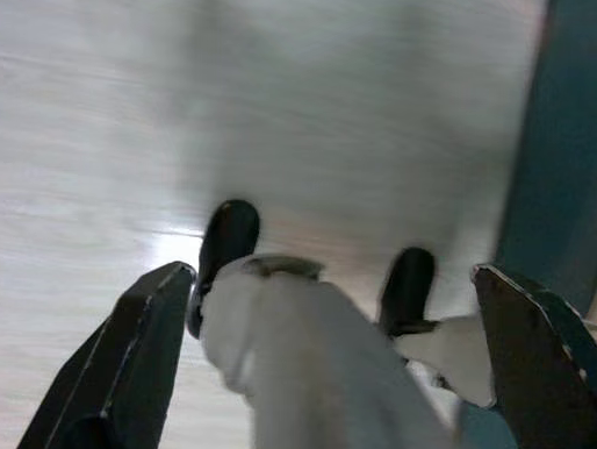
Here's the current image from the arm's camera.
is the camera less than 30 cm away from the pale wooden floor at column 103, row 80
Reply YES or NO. NO
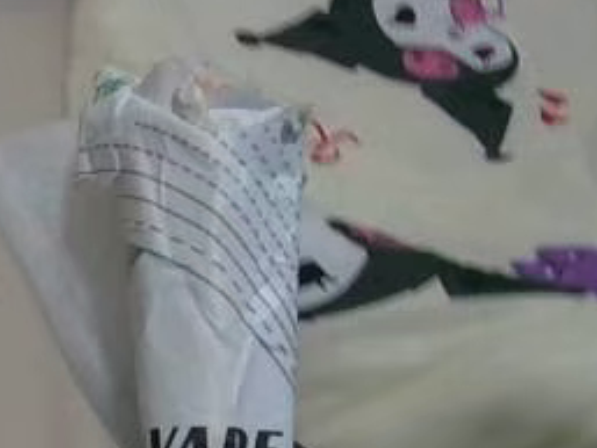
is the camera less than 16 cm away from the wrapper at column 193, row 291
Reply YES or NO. YES
